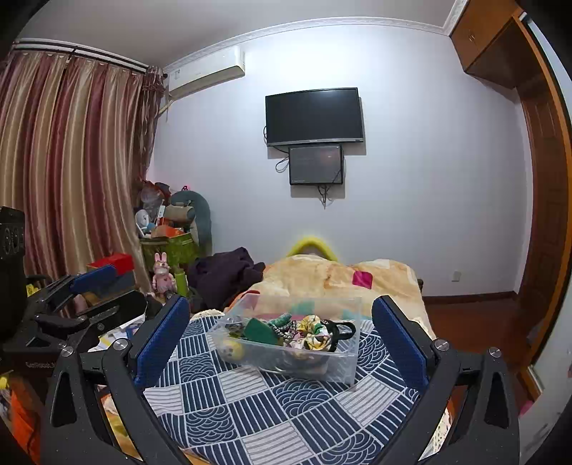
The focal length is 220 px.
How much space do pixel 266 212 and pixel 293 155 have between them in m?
0.512

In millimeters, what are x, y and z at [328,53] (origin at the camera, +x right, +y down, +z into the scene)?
(401, -1531, 1328)

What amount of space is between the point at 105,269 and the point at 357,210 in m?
1.607

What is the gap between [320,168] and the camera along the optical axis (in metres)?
1.517

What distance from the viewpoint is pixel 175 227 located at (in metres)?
1.844

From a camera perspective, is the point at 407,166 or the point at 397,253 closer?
the point at 407,166

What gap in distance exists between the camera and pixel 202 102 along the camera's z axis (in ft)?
5.745

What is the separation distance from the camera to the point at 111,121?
1.332 m

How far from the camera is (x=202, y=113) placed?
1774 millimetres

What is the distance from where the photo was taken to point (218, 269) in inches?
36.84

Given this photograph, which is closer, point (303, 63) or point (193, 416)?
point (193, 416)

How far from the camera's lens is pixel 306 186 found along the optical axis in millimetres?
1651

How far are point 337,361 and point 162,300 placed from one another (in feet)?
3.662

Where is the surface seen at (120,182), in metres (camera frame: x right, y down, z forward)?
(-1.412, -0.483, 1.548)

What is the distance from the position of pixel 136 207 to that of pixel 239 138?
1.224 metres

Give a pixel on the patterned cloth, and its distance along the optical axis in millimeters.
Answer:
[271, 411], 250 millimeters

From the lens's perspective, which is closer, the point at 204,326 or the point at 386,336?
the point at 386,336

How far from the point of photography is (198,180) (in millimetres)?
1927
